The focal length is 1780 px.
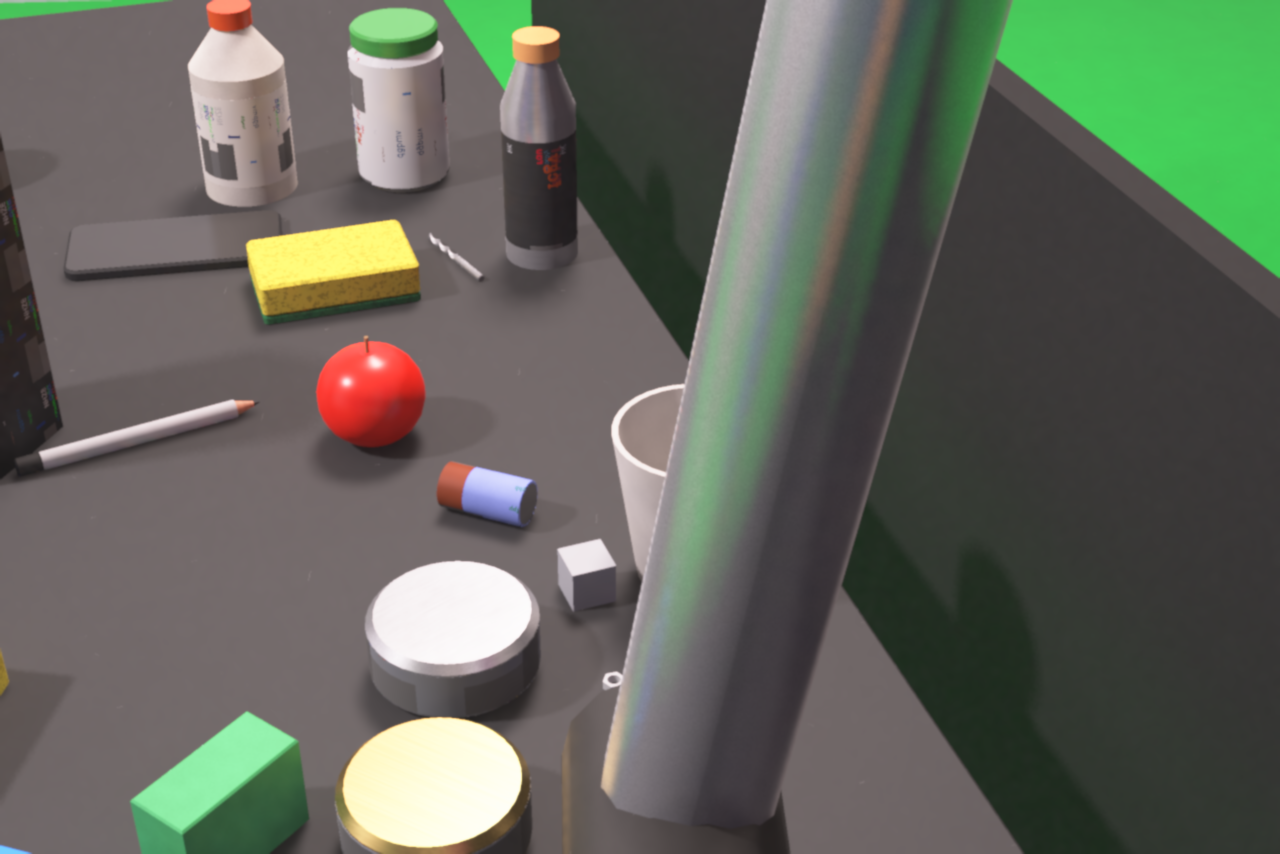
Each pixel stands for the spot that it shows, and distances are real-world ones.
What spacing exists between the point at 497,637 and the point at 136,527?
0.817ft

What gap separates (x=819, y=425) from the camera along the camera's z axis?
1.727 feet

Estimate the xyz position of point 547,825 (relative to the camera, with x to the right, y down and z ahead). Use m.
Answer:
(-0.042, 0.179, 0.799)

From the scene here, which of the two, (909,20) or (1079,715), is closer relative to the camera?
(909,20)

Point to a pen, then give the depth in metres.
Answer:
(130,436), 1.037 metres

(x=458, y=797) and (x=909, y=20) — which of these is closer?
(x=909, y=20)

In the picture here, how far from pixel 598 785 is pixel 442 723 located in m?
0.17

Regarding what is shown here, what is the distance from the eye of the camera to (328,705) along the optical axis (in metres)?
0.86

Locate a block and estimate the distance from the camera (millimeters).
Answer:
[587, 575], 912 millimeters

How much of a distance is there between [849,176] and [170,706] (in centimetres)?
51.7

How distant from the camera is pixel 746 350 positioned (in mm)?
520

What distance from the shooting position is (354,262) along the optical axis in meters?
1.17

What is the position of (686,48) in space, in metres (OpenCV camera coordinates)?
(0.035, -0.287, 1.348)

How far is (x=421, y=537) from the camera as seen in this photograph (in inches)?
38.30

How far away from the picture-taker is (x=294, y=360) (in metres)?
1.12

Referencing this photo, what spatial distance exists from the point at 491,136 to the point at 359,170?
0.12 meters

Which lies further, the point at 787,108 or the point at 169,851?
the point at 169,851

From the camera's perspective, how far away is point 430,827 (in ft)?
2.46

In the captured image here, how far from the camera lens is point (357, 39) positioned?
125.7 cm
